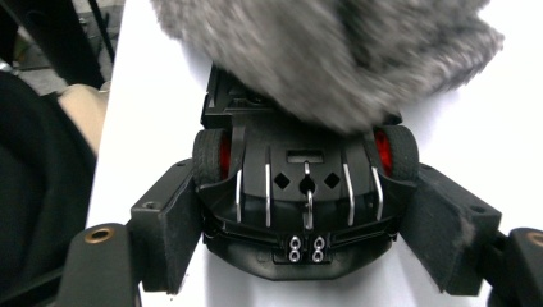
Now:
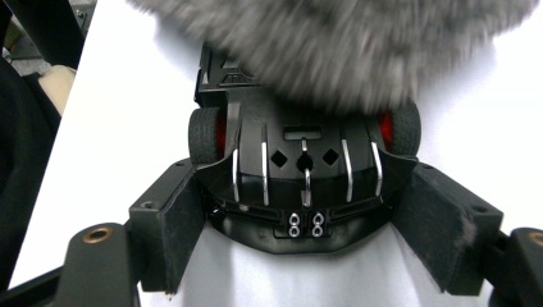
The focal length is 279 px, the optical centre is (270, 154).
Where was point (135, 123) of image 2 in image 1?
[167, 151]
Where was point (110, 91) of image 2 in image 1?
[141, 121]
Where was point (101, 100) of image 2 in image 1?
[134, 130]
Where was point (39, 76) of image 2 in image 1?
[57, 95]
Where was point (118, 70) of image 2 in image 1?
[146, 100]
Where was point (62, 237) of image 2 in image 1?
hidden
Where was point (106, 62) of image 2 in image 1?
[135, 91]
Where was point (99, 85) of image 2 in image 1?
[130, 115]
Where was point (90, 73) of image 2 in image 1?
[120, 104]
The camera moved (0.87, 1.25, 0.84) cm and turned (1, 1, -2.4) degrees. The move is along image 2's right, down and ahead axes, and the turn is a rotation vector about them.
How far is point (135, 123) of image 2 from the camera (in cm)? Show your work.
Match in image 1: (167, 151)
Lens distortion: small
With the camera's turn undone = (167, 151) rotated by (-1, -1, 2.4) degrees = (162, 151)
Disparity in y = 151 - 123 = 28 px
Pixels from centre = 151 - 154 = -3 px
Depth = (focal length * move down - pixels from centre * move ahead) / disparity = (279 * 1.25 - (-3) * 0.84) / 28 = (348.75 - (-2.52)) / 28 = 351.27 / 28 = 12.5 cm
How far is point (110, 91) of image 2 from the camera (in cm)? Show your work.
Match in image 1: (141, 121)
Lens distortion: small
With the camera's turn undone = (141, 121) rotated by (-1, -1, 2.4) degrees = (137, 120)
Disparity in y = 120 - 91 = 29 px
Pixels from centre = 120 - 154 = -34 px
Depth = (focal length * move down - pixels from centre * move ahead) / disparity = (279 * 1.25 - (-34) * 0.84) / 29 = (348.75 - (-28.56)) / 29 = 377.31 / 29 = 13.0 cm
